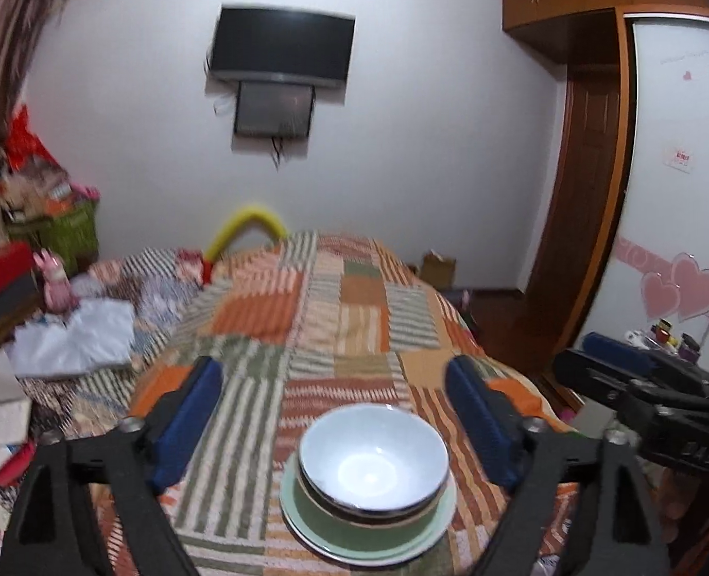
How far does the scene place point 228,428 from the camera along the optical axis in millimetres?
375

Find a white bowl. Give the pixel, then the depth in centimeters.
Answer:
(373, 455), 31.0 centimeters

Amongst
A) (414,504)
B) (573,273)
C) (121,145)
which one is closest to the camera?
(414,504)

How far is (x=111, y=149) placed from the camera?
1.248m

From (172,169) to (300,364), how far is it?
1.475 metres

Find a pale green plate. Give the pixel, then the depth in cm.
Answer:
(445, 506), 27.3 cm

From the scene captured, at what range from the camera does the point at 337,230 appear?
72.49 inches

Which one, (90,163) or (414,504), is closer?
(414,504)

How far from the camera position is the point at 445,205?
1.949m

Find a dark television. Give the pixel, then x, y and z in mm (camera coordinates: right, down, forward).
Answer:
(282, 48), at (-344, -1212, 1236)

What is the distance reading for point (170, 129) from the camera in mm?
1322

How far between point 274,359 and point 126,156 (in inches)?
62.67

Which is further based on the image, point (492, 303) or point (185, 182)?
point (492, 303)

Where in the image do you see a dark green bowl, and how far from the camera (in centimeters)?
[360,517], 21.4 centimeters

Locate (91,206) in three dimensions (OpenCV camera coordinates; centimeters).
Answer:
(-146.8, -44.6, 127.3)

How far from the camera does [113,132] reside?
3.962 feet

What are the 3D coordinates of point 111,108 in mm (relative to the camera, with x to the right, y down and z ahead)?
(-1324, -982, 1144)

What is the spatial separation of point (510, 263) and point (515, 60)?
1586 mm

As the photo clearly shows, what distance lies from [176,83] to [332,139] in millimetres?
938

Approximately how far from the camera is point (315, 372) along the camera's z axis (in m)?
0.522

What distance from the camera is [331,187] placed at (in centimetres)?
171.4
